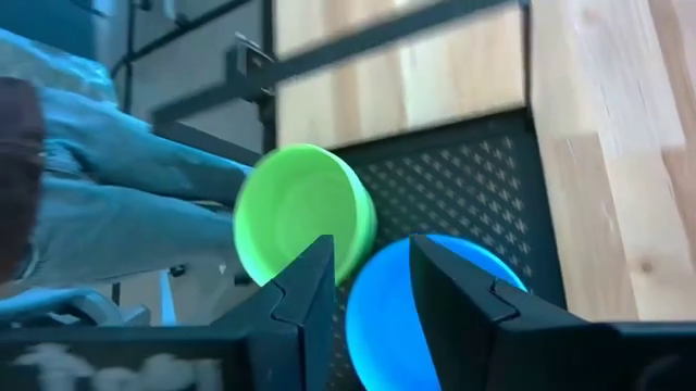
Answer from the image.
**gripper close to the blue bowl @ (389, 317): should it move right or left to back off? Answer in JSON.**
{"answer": "left"}

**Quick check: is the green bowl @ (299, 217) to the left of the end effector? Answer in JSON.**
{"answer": true}

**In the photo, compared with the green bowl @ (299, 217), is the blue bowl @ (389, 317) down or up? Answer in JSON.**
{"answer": "down"}

